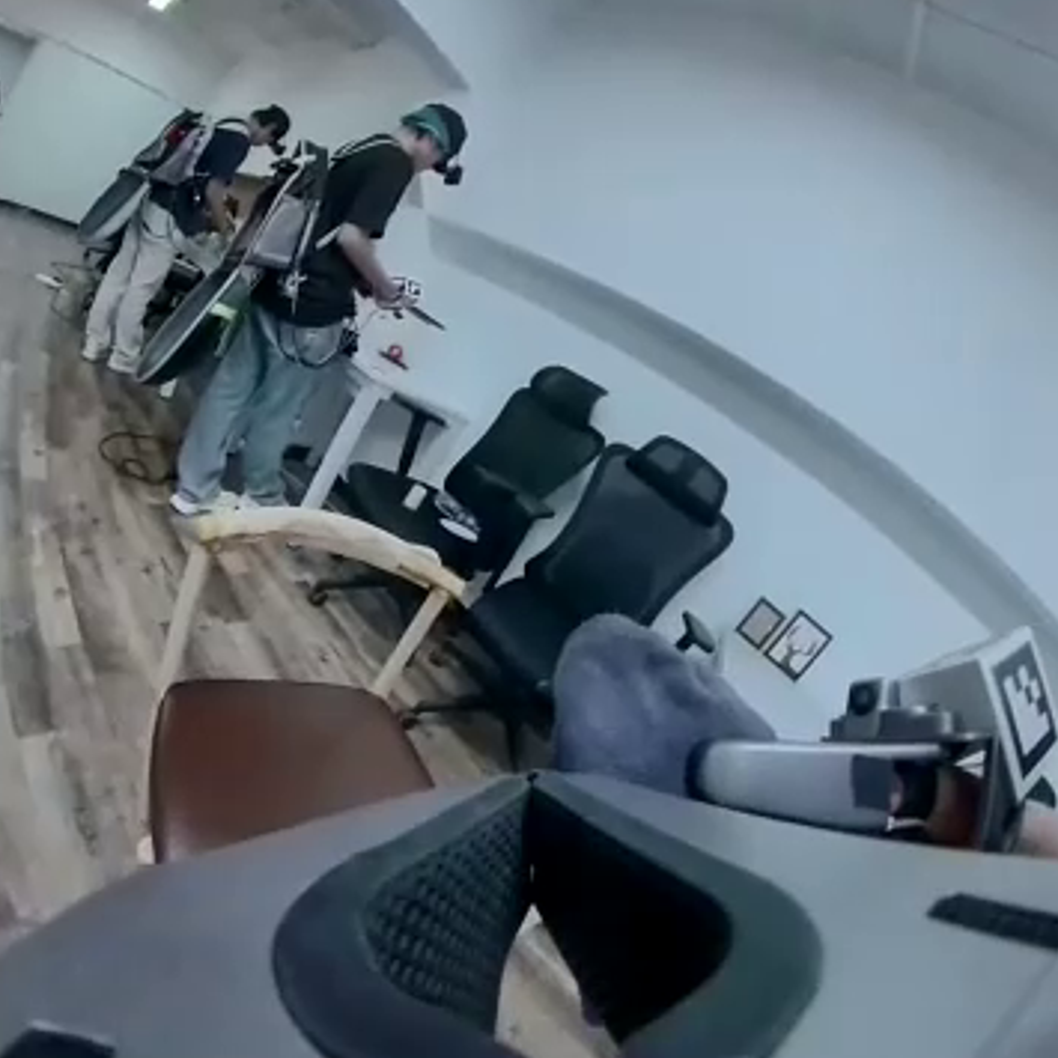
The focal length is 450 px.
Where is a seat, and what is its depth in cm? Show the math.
Position in the image: (648, 523)
Edge pixels: (459, 710), (706, 460)
Span in the image = √((706 − 459)² + (710 − 460)²) = 351 px
True span ≈ 113.0 cm
Distance from the camera = focal length × true span / span in the image = 450 × 113.0 / 351 = 144.9 cm
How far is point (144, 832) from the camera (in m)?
0.598
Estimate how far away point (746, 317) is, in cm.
129.6
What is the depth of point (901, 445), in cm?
112.6
